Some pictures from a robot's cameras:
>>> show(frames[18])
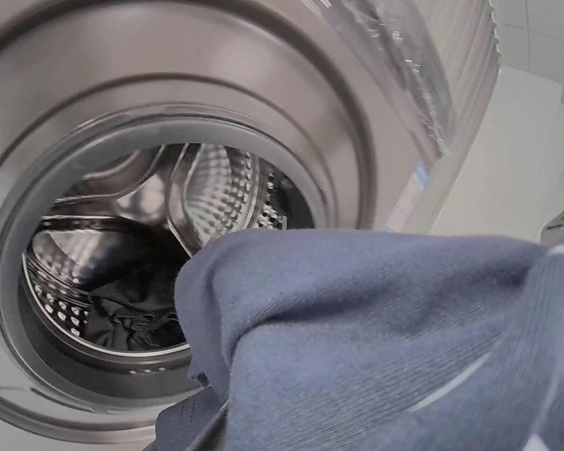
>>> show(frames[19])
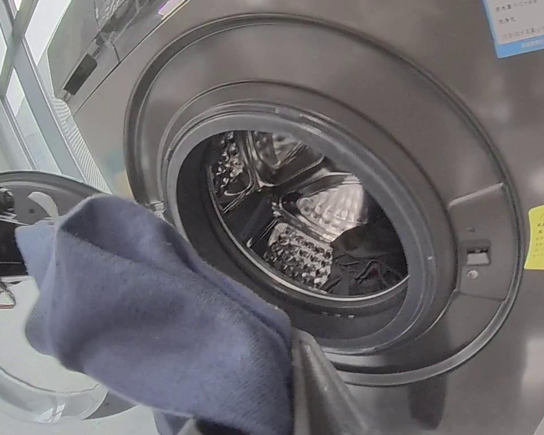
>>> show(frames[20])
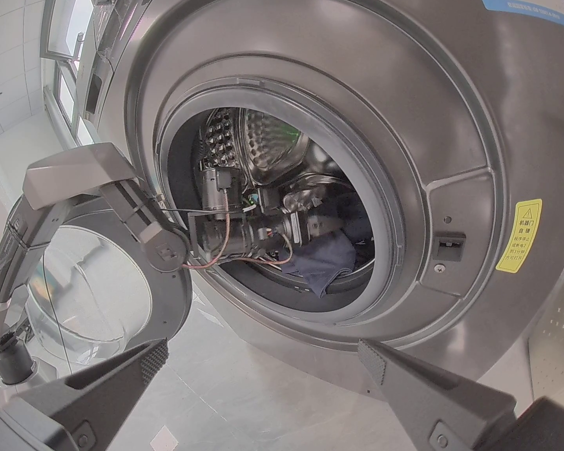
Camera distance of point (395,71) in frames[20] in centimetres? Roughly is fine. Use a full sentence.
The camera sees point (395,71) in frames[20] at a depth of 8cm.
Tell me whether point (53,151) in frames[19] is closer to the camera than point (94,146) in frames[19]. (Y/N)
N
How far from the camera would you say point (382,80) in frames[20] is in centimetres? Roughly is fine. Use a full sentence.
The z-distance from the camera to point (382,80) in frames[20] is 9cm.
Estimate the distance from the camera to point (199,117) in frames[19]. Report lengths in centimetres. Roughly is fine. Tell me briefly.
Measured from the camera, point (199,117) in frames[19] is 26cm away.
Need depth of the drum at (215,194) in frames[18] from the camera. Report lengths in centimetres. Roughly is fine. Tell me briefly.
The depth of the drum at (215,194) in frames[18] is 50cm.
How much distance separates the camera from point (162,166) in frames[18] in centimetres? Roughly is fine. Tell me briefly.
The depth at point (162,166) in frames[18] is 39cm.
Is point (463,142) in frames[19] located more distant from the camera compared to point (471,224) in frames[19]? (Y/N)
N
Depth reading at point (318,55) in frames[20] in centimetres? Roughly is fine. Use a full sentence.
Seen from the camera, point (318,55) in frames[20] lies at a depth of 10cm.
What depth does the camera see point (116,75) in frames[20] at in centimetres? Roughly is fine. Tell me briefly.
Point (116,75) in frames[20] sits 16cm from the camera.
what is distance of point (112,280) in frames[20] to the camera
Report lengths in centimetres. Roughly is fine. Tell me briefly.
Point (112,280) in frames[20] lies at roughly 28cm from the camera.
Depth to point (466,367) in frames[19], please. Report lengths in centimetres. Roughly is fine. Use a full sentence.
From where the picture was taken, point (466,367) in frames[19] is about 25cm away.
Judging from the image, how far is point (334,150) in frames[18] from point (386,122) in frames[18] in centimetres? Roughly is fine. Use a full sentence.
From point (334,150) in frames[18] to point (386,122) in frames[18] it is 7cm.
